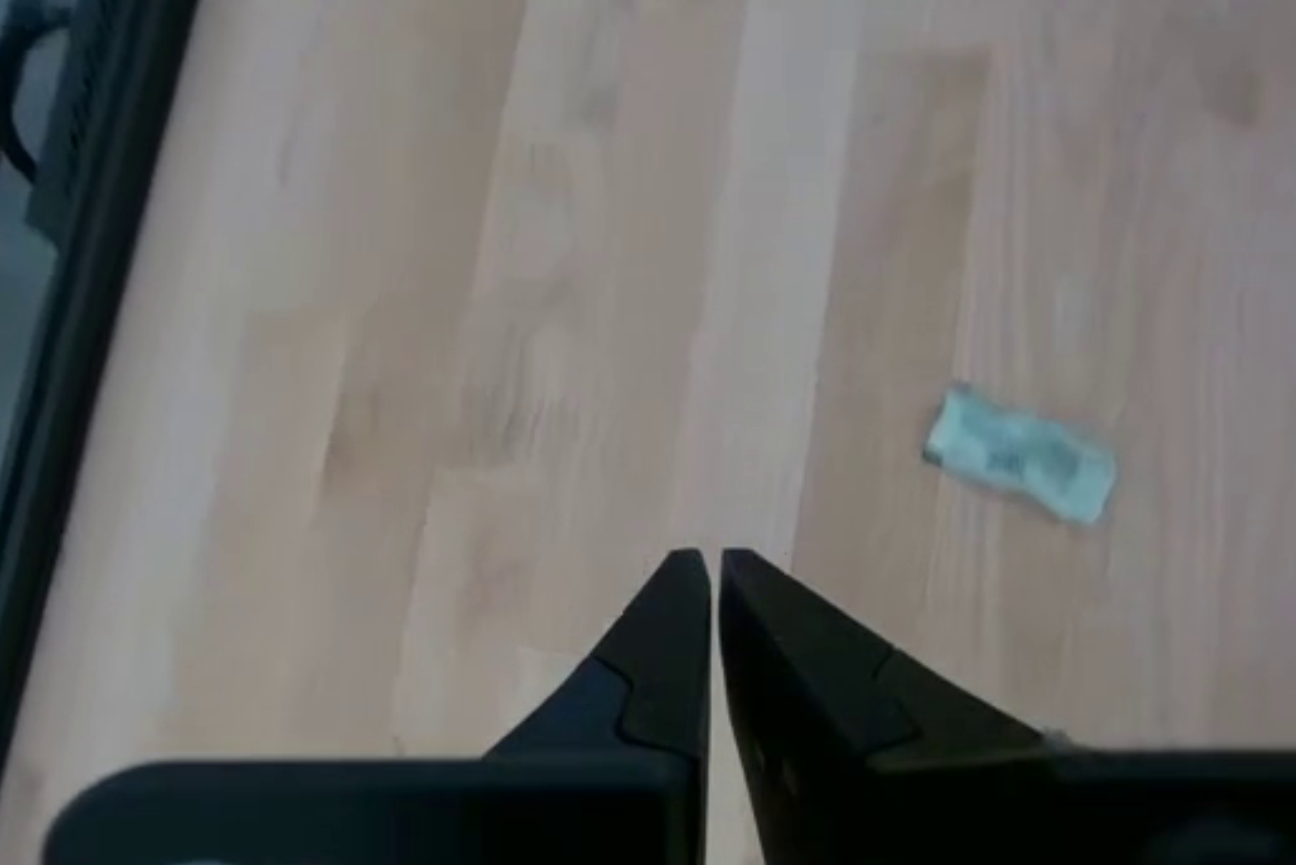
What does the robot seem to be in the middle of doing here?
Possibly picking up a small packet

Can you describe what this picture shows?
A dark two-fingered gripper hovers over a pale wooden surface with a small light teal packet lying on the right and a black-edged object along the left side.

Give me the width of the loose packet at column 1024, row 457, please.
Around 2.8 centimeters, I'd say.

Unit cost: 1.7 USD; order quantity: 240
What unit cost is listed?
The listed unit cost is 1.7 USD.

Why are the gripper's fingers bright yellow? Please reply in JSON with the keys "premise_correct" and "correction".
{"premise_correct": false, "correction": "The gripper's fingers are black, not bright yellow."}

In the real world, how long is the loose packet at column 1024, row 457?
around 6.2 centimeters

